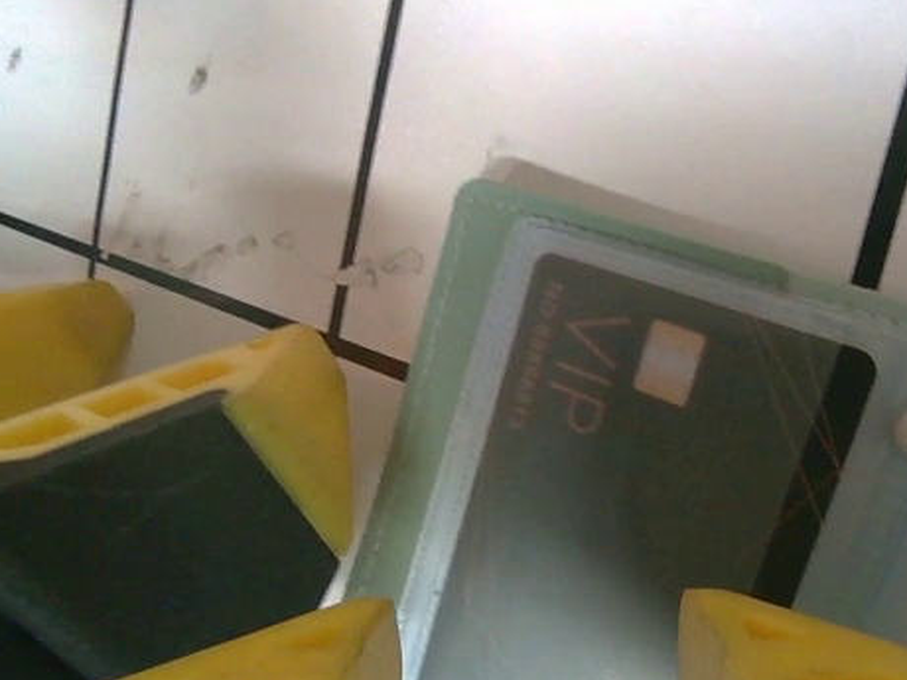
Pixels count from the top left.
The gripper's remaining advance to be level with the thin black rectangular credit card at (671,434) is thirty-two millimetres.
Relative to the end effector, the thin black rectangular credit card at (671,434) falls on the right.
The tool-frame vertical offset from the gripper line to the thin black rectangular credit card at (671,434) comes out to eight millimetres up.
